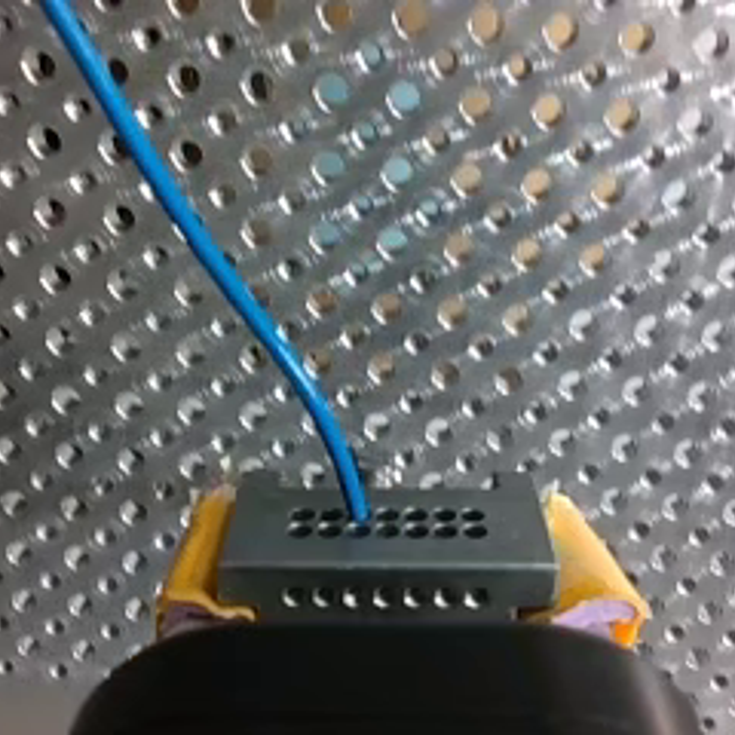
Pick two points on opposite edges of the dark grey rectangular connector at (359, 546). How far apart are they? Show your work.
Real span ≈ 4.1 cm
Endpoints: (225, 546), (549, 546)
Span in pixels = 549 − 225 = 324 px
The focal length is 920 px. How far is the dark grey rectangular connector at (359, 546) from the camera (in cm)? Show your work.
Distance from the camera = focal length × real span / span in pixels = 920 × 4.1 / 324 = 11.6 cm
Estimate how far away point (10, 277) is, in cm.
28.0
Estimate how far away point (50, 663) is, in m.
0.34
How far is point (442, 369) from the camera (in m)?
0.29
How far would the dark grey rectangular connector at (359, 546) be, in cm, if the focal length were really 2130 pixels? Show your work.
Distance from the camera = focal length × real span / span in pixels = 2130 × 4.1 / 324 = 27.0 cm
